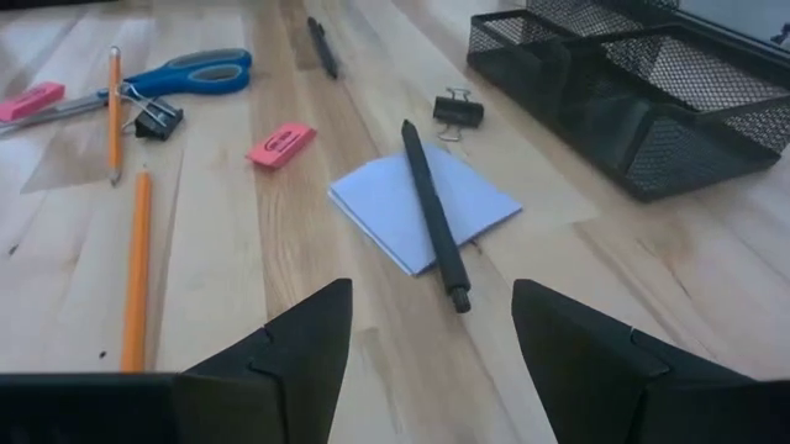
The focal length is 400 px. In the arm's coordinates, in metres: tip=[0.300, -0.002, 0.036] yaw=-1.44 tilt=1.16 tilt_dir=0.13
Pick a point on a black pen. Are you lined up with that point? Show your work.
Black pen: pixel (433, 215)
Going straight down, the gripper lands at: (422, 388)
Offset right in the image ≈ 0.008 m
Offset up in the image ≈ 0.078 m
Image right, in the arm's axes = (cos(yaw), sin(yaw)) = (cos(-1.44), sin(-1.44)) = (0.130, -0.991)
Image up, in the arm's axes = (-sin(yaw), cos(yaw)) = (0.991, 0.130)
Move = offset right × image right + offset up × image up = 0.008 × (0.130, -0.991) + 0.078 × (0.991, 0.130) = (0.078, 0.002) m
Goal = tip + move = (0.300, -0.002) + (0.078, 0.002) = (0.378, 0.000) m
Length of the move = √(0.078² + 0.002²) = 0.078 m
Lined up (within 0.02 m)? 0.078 ≥ 0.02, so no
